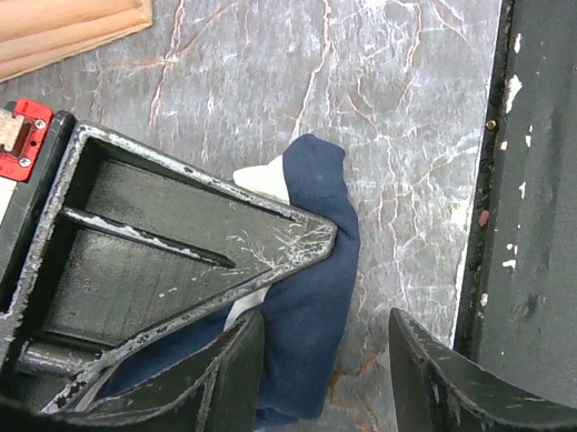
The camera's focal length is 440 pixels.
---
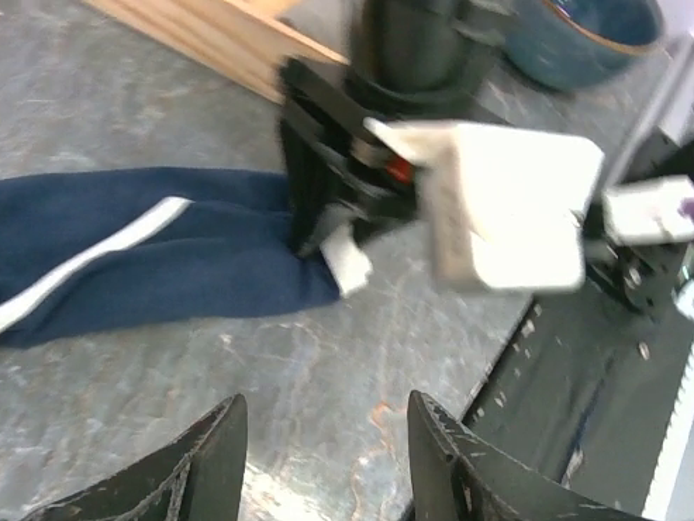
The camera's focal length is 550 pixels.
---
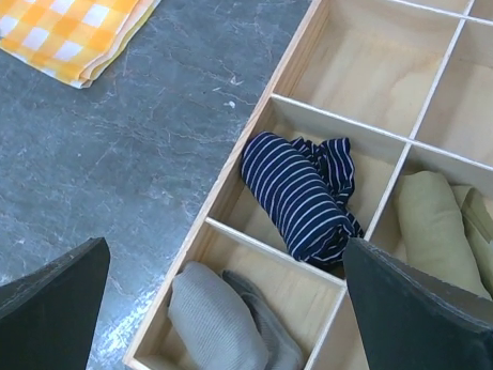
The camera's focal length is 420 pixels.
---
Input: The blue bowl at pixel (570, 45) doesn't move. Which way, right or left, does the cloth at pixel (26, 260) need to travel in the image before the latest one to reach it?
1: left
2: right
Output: 2: right
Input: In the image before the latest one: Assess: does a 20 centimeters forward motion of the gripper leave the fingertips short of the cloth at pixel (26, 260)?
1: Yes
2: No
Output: 2: No
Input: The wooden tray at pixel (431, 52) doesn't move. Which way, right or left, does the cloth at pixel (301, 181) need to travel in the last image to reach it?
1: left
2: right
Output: 2: right
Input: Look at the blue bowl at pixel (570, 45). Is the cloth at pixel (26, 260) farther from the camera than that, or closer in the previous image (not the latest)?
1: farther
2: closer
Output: 2: closer
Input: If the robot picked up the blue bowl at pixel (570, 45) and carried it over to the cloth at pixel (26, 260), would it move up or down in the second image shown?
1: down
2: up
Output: 1: down
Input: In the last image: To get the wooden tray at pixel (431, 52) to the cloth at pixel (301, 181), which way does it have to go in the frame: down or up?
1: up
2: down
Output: 2: down
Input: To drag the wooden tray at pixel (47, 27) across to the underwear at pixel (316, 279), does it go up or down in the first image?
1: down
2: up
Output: 1: down
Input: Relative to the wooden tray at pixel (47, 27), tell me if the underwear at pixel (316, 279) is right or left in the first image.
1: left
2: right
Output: 2: right
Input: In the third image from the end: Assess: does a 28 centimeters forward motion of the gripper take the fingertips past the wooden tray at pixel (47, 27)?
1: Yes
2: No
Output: 1: Yes
